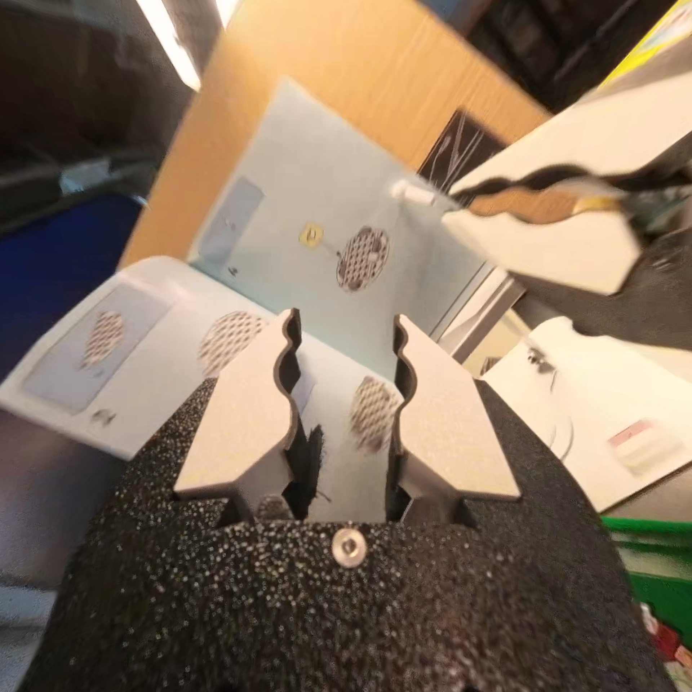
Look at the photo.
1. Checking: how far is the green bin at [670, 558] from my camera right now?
Approximately 15.1 cm.
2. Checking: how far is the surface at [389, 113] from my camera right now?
Approximately 17.3 cm.
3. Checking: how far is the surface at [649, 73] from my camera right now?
Approximately 9.1 cm.
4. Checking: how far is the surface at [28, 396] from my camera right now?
Approximately 11.6 cm.
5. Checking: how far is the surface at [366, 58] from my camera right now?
Approximately 16.7 cm.
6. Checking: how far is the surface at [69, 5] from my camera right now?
Approximately 190.0 cm.
